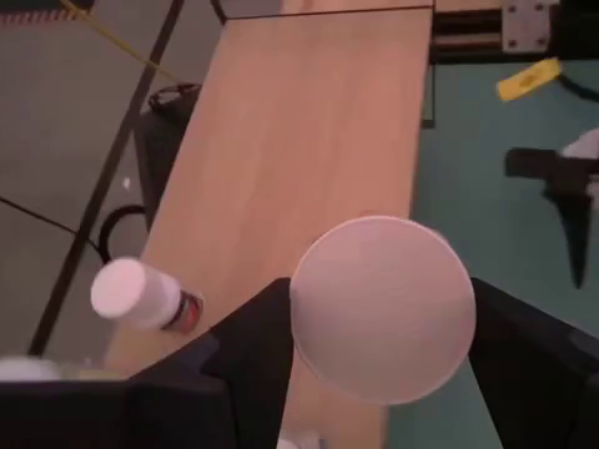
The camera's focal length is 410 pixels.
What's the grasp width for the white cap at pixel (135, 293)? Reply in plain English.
Roughly 3.2 cm.
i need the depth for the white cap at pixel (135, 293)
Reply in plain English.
Depth: 21.6 cm.
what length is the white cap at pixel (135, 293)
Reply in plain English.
Around 4.7 cm long.
